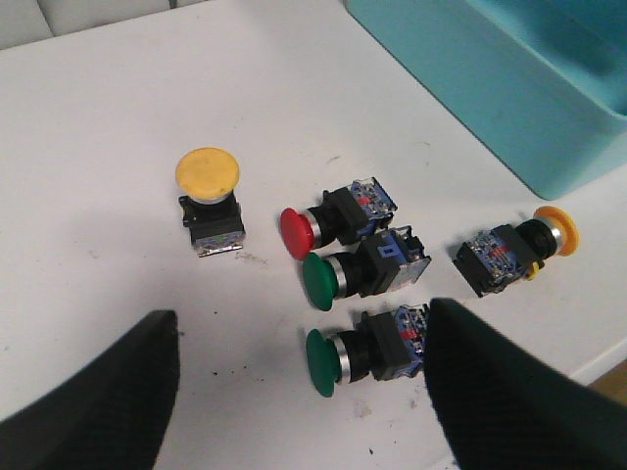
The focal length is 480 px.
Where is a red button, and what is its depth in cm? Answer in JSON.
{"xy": [297, 232], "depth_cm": 30.9}
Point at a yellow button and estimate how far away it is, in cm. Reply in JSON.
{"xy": [208, 171], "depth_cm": 27.5}
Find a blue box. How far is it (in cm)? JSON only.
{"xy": [530, 72], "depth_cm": 32.9}
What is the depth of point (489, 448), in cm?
8.4
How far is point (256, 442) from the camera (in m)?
0.27
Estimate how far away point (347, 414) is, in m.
0.28
